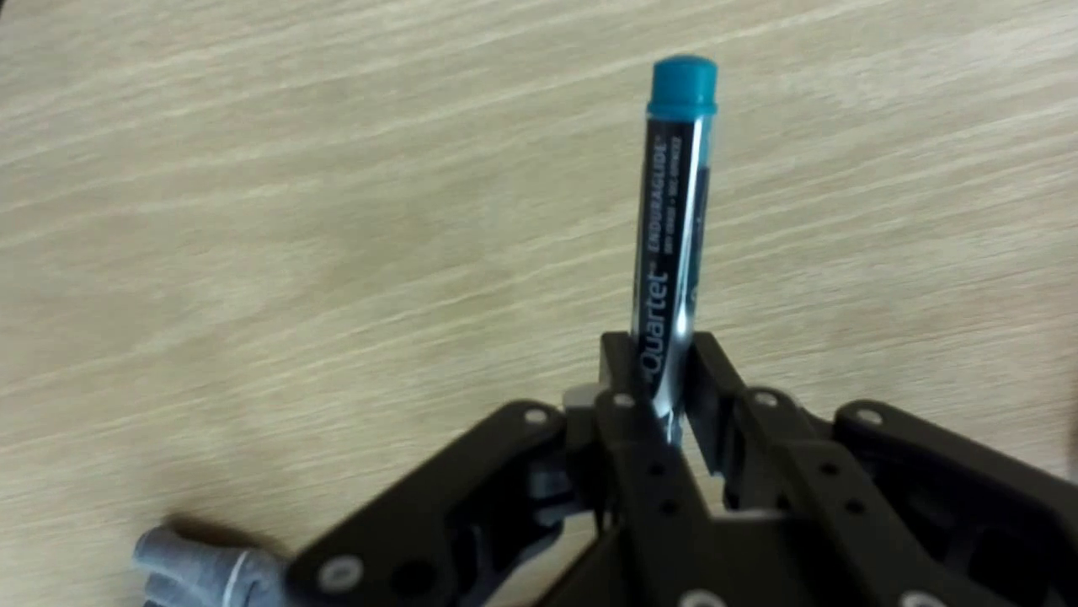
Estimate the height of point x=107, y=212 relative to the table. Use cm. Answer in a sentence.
It's 0.0 cm up.
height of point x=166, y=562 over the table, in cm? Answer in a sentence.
It's 2.0 cm up.
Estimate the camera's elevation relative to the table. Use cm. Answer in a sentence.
It's 20.5 cm up.
